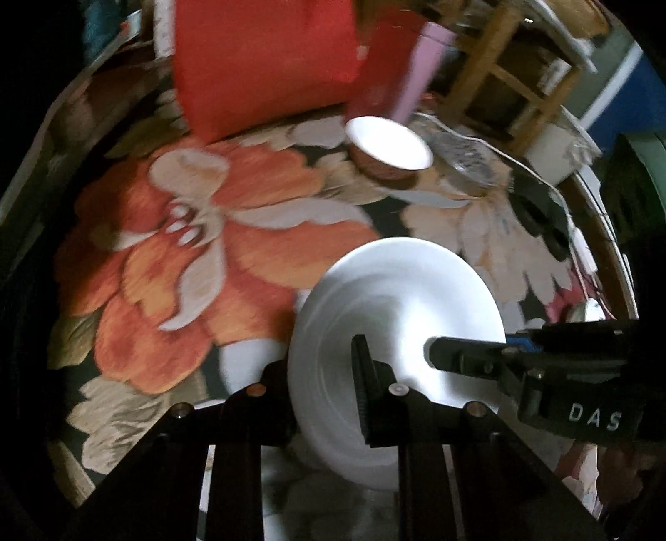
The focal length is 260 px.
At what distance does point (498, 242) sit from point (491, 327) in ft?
0.994

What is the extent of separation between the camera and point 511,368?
0.245 feet

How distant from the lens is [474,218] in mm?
347

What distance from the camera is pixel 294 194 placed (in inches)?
10.84

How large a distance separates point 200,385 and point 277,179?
0.232 metres

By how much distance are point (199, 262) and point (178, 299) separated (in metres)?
0.041

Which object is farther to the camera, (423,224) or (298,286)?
(423,224)

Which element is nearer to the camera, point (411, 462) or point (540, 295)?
point (411, 462)

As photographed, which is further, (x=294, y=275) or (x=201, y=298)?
(x=294, y=275)

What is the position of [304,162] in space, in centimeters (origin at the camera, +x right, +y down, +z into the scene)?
(-3.5, -14.7, 30.3)

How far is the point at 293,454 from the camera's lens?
0.551 feet

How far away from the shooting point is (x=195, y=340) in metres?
0.187

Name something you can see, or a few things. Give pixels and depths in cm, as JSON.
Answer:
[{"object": "bowl", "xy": [388, 143], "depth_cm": 32.3}]

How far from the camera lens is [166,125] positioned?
0.928ft

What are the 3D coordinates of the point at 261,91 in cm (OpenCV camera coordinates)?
(-8.8, -23.0, 24.7)

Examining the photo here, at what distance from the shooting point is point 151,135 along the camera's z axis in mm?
267

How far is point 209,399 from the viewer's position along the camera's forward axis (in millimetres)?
171

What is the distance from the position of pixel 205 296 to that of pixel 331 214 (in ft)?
0.512
